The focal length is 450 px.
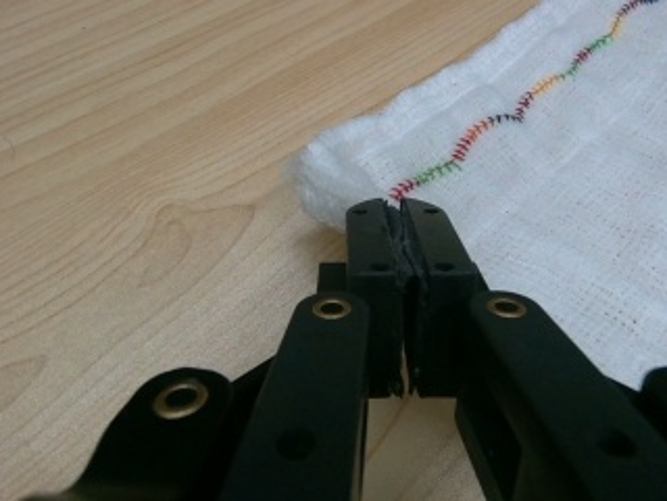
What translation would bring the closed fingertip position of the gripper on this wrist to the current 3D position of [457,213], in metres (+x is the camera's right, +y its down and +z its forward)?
(0.020, -0.013, 0.022)

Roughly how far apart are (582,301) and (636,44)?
11.3 cm

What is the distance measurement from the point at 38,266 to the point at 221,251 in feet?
0.166

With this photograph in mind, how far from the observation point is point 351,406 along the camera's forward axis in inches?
2.21

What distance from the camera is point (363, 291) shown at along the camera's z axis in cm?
8.1

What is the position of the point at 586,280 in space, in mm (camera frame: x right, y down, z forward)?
(72, 9, 123)

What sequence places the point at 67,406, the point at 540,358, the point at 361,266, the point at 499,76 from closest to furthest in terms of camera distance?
the point at 540,358 → the point at 361,266 → the point at 67,406 → the point at 499,76

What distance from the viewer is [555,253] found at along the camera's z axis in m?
0.127

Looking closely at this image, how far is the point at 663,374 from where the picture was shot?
60mm

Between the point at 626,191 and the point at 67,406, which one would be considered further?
the point at 626,191

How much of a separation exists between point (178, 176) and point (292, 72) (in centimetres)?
5.6

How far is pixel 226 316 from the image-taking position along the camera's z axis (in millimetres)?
122

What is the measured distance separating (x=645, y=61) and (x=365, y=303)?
6.34 inches

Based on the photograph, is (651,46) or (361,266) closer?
(361,266)

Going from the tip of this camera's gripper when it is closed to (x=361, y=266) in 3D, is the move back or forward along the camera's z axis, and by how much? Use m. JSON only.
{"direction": "back", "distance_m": 0.029}

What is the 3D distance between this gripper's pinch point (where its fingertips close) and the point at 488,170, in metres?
0.052

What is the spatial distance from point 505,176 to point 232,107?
0.093 metres

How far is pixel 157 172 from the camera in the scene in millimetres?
144

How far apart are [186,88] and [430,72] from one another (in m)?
0.086

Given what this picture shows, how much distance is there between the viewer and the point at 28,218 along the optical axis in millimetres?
137

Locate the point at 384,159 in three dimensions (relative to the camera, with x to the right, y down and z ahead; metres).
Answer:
(0.016, -0.027, 0.135)

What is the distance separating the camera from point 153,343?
119mm

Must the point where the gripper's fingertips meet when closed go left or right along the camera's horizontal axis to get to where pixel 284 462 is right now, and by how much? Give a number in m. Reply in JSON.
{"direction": "left", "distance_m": 0.022}

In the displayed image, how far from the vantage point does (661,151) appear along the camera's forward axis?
0.468ft

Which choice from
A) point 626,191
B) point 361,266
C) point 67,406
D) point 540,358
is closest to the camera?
point 540,358

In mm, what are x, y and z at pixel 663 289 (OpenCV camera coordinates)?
(93, 11, 121)

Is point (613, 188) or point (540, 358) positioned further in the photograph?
point (613, 188)
